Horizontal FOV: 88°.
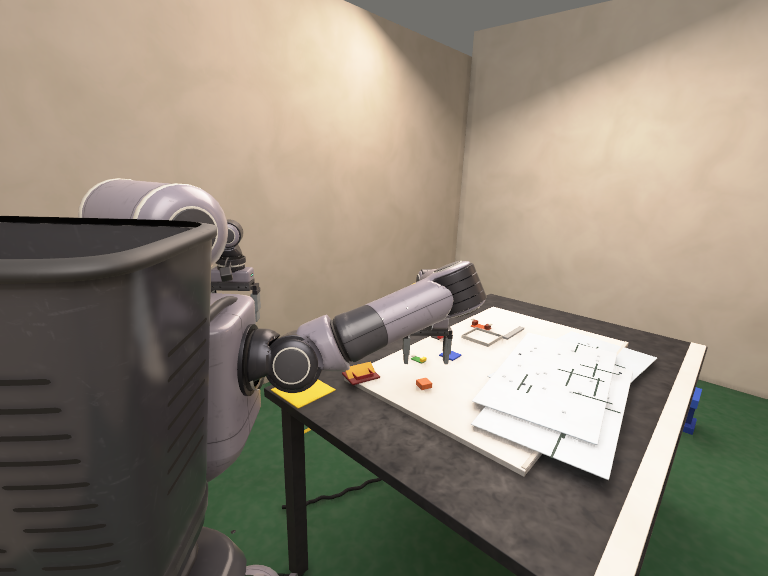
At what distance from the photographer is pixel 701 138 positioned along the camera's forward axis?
2.63 metres

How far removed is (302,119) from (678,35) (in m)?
2.53

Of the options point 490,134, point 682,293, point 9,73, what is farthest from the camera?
point 490,134

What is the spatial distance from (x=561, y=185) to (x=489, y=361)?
2.44 m

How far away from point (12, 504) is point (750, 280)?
3.55 m

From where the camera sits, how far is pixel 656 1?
8.706ft

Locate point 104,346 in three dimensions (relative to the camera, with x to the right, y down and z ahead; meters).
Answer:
(-0.213, 0.045, 0.303)

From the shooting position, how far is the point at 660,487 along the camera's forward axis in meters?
0.85

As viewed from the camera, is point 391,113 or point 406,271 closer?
point 391,113

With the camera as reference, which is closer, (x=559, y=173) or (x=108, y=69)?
(x=108, y=69)

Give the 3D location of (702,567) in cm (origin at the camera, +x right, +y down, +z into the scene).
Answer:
(119.6, 105.0, 148.9)

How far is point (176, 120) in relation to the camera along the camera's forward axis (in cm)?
192.3

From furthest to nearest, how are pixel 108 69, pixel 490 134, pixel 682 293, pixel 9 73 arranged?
pixel 490 134, pixel 682 293, pixel 108 69, pixel 9 73

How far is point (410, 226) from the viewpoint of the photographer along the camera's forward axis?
3.44 meters

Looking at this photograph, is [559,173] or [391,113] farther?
[559,173]

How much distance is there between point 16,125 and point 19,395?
1808mm

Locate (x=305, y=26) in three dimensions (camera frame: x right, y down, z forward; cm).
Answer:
(-45.9, -152.8, 231.7)

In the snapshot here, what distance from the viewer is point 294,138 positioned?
242.1cm

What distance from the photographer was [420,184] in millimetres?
3423

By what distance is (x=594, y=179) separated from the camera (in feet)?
10.18

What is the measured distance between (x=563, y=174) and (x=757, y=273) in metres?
1.44

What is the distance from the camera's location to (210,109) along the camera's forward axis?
2028 mm

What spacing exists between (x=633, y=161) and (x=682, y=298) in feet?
3.47
